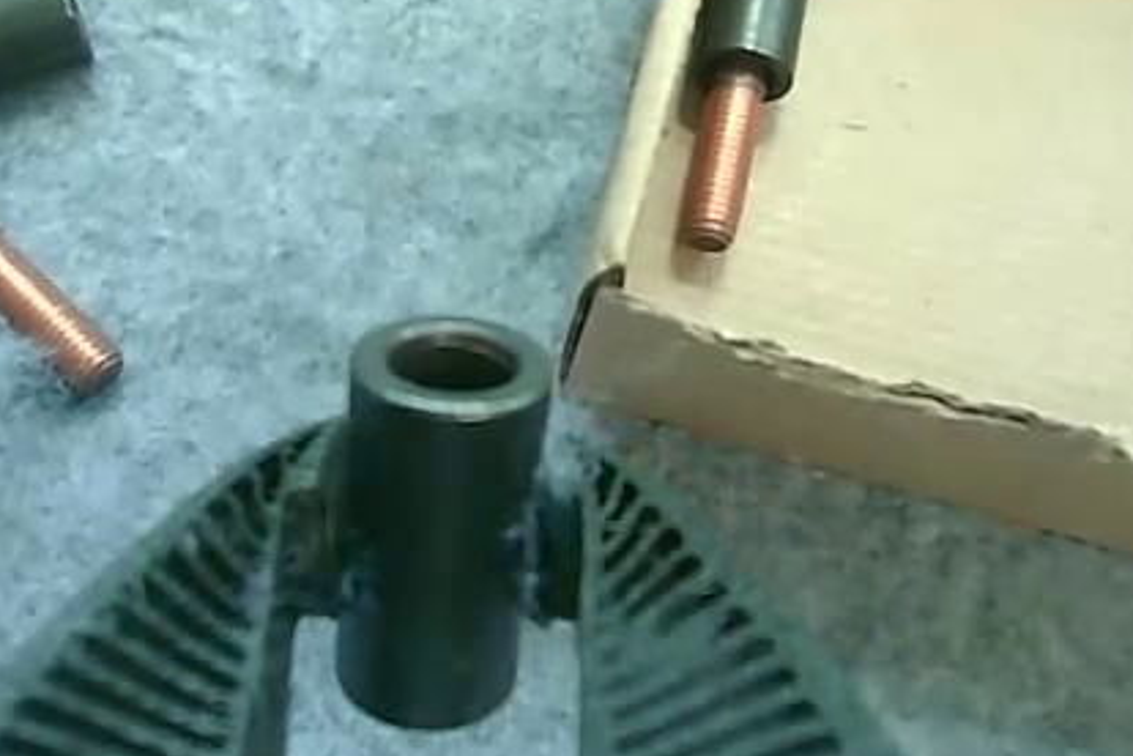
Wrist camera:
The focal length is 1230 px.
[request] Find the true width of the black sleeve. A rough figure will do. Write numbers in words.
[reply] Seventeen millimetres.
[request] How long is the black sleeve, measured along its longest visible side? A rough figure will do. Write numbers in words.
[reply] Forty millimetres.
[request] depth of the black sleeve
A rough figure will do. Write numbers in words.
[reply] One hundred sixteen millimetres.
